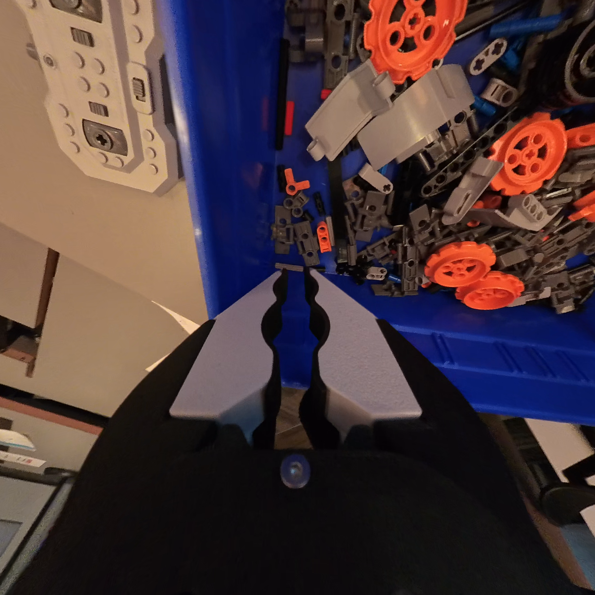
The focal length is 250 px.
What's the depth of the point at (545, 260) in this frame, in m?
0.175 m.
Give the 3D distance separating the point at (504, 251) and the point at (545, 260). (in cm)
3.7 cm.
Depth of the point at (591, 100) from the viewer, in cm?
10.4 cm.
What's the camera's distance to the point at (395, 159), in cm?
15.0 cm.
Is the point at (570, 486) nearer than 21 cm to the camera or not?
No.
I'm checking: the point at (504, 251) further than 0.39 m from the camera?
No.
